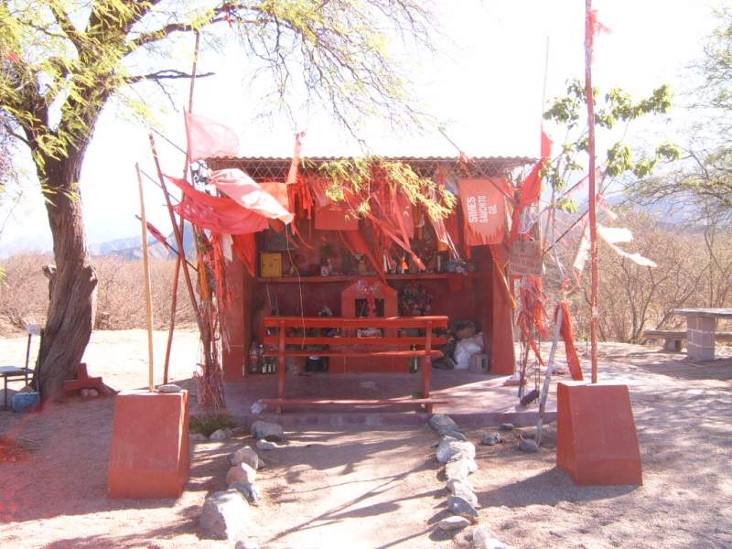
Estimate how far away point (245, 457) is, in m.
5.480
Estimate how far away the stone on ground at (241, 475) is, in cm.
504.7
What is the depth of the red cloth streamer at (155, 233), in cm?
700.4
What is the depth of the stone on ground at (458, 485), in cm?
482.8
